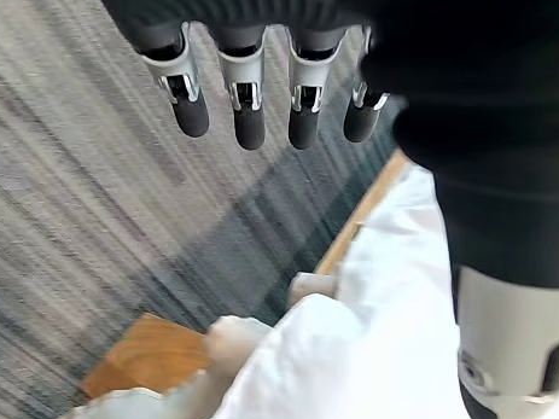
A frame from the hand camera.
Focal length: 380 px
Operator: Assess if the spot at <74, 327> is at a larger distance from the camera than the spot at <364, 302>. Reply YES or NO.
Robot: YES
Operator: Assess if the spot at <490, 238> is at a larger distance from the camera than the spot at <168, 390>. Reply YES or NO.
Robot: NO
Operator: Assess if the spot at <476, 341> is at a larger distance from the camera than the spot at <110, 341>. Reply YES or NO.
Robot: NO
Operator: distance from camera to the spot at <89, 254>? (Unit: inches)
Robot: About 24 inches from the camera.
Operator: What distance is there between the spot at <490, 238> and the spot at <110, 341>? (Unit: inches)
Robot: Straight line: 27 inches.
